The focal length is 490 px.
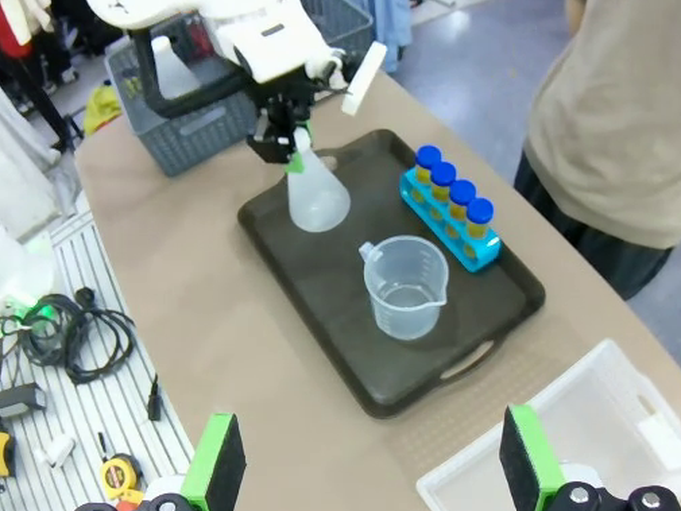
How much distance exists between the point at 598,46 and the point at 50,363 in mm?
1047

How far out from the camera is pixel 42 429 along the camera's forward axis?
764 millimetres

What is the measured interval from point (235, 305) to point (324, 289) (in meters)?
0.131

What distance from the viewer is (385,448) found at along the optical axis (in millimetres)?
563

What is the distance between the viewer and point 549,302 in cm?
62.9

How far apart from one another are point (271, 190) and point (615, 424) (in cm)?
59.7

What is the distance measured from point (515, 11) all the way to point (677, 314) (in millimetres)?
1920

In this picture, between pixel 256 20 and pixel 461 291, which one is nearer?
pixel 256 20

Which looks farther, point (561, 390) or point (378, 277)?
point (378, 277)

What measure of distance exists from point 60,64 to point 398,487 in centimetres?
296.1

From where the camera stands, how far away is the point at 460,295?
25.51 inches

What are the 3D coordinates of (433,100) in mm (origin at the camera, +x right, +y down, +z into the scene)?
(416, -709, 2129)

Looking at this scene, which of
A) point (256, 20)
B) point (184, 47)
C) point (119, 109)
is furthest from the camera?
point (119, 109)

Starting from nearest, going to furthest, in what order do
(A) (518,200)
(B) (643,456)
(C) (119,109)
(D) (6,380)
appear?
(B) (643,456) → (A) (518,200) → (D) (6,380) → (C) (119,109)

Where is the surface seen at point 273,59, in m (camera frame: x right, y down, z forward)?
(-0.058, -0.165, 0.390)

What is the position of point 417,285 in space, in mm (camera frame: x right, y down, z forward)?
(101, 39, 638)

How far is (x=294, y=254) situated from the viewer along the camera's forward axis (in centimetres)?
71.4

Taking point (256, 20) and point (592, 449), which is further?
point (592, 449)

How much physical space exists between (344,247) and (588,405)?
40.2cm

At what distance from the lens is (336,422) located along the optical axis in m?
0.588

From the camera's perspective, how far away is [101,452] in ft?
2.396

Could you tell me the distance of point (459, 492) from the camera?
0.524m

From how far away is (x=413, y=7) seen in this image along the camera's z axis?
253.6cm
